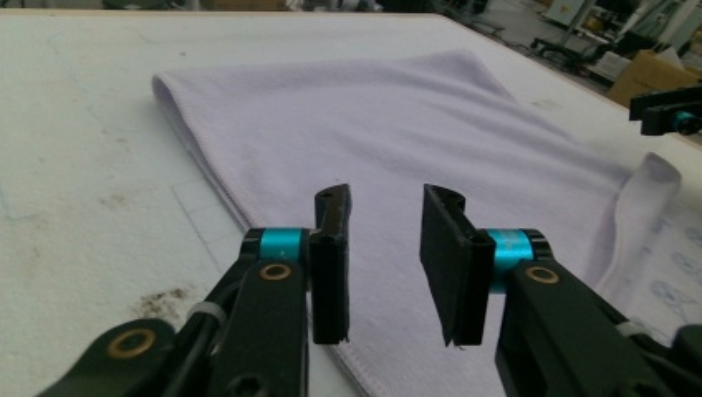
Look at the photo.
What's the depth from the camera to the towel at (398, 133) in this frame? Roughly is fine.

Approximately 31 cm.

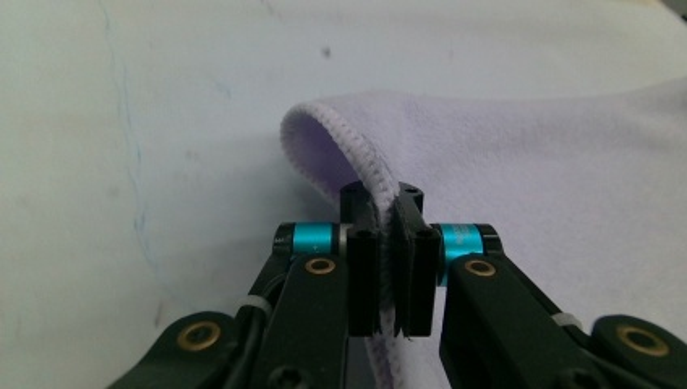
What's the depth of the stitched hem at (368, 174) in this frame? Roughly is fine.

Approximately 9 cm.

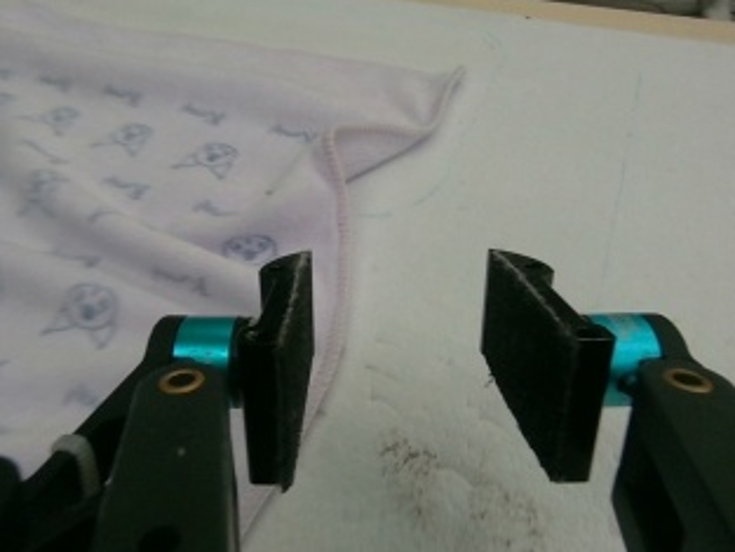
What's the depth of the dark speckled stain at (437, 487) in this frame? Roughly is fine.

Approximately 15 cm.

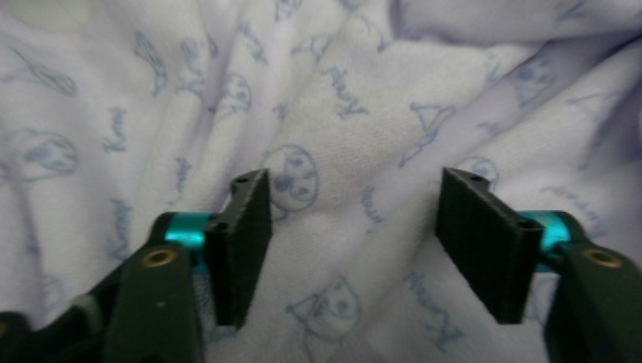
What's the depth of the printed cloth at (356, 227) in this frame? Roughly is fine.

Approximately 11 cm.

